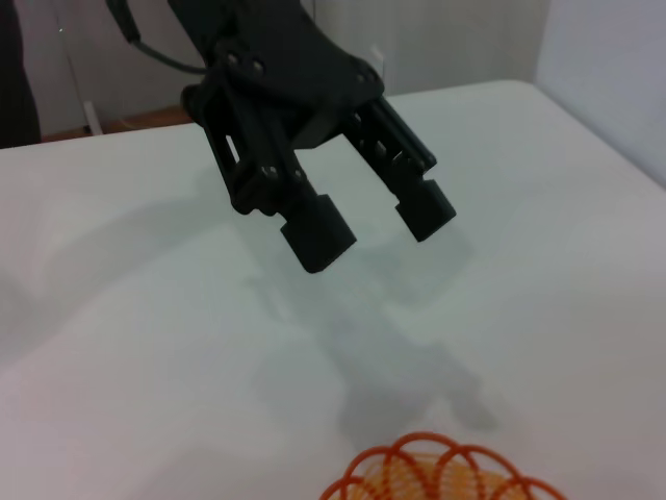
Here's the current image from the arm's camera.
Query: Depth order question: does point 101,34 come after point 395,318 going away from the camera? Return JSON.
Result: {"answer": true}
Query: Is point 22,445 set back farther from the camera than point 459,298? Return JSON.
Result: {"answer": false}
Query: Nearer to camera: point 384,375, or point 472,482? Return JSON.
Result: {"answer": "point 472,482"}
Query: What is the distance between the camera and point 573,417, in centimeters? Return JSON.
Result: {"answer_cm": 37.8}
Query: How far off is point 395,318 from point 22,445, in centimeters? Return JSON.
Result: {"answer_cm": 23.8}
